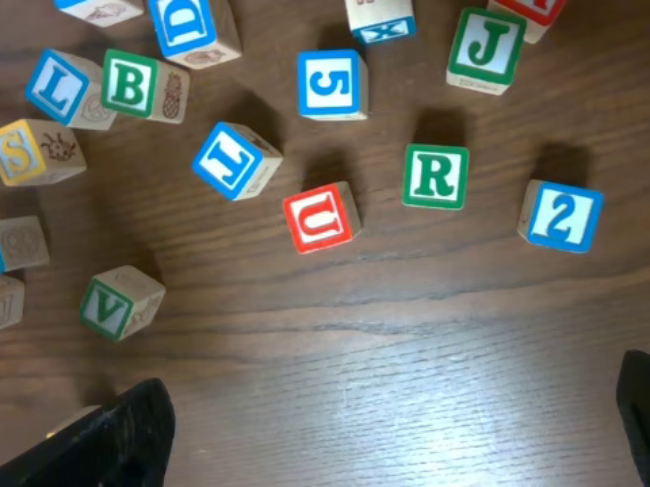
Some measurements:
### Figure out the three-component gripper-frame offset to the green picture cube at 435,163. (Unit: cm) Round it.
The fingertips need to go 3 centimeters to the right, 2 centimeters up and 14 centimeters forward.

### Figure out the three-component gripper-frame offset to the cropped cube at 333,69. (Unit: cm) Round it.
The fingertips need to go 2 centimeters to the left, 6 centimeters up and 15 centimeters forward.

